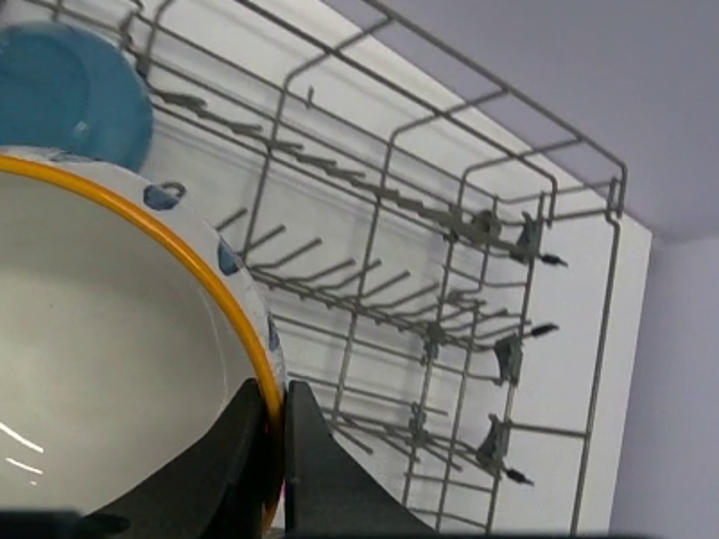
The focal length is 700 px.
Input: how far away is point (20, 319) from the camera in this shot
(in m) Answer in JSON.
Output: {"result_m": 0.171}
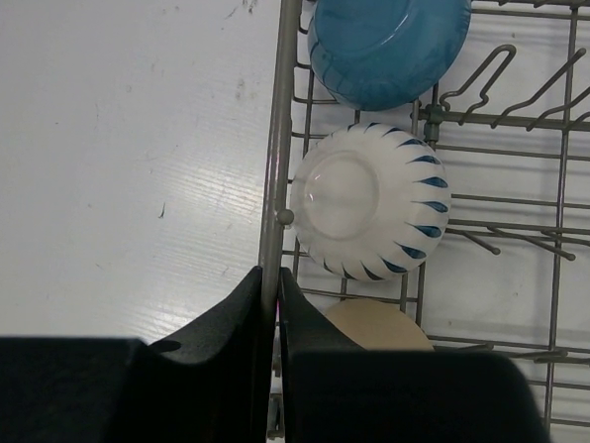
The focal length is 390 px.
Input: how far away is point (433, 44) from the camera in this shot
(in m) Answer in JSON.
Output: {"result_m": 0.244}
